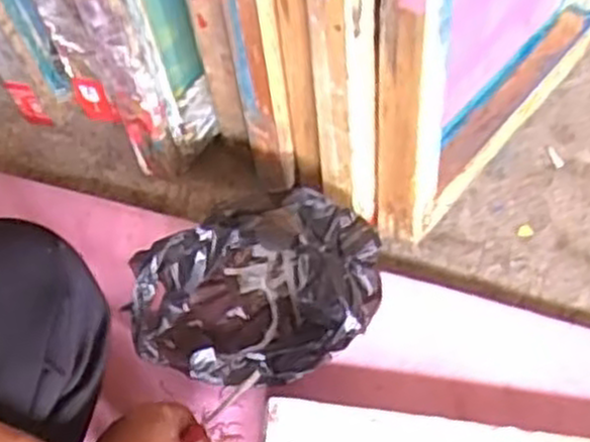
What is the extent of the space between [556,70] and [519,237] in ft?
0.59

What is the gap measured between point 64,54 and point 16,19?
0.06m

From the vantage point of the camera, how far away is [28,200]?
680mm

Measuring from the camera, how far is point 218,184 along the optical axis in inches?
29.61

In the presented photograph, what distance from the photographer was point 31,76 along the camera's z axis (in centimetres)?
69.1

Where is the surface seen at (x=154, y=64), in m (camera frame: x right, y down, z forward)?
(-0.115, -0.126, 0.648)

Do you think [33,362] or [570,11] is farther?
[570,11]

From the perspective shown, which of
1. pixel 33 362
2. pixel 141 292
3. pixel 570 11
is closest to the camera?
pixel 33 362

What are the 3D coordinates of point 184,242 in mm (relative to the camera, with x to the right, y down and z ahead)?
(-78, 16, 552)

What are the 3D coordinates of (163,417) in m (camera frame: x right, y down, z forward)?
(-0.086, 0.129, 0.505)

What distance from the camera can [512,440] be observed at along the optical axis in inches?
24.07

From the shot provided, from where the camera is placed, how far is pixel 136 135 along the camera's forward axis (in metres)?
0.70

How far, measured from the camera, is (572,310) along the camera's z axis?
2.421ft

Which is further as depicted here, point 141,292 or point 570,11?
point 570,11

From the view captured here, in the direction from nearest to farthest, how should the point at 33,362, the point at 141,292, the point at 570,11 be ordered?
1. the point at 33,362
2. the point at 141,292
3. the point at 570,11

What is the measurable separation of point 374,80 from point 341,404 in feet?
0.81

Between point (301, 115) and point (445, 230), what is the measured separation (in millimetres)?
187

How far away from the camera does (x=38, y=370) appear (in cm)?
46.2

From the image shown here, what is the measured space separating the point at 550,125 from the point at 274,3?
36.4cm

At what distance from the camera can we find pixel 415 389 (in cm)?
64.3

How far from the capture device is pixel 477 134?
0.77 metres

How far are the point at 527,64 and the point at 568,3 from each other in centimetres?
8.5

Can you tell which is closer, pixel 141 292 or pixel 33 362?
pixel 33 362
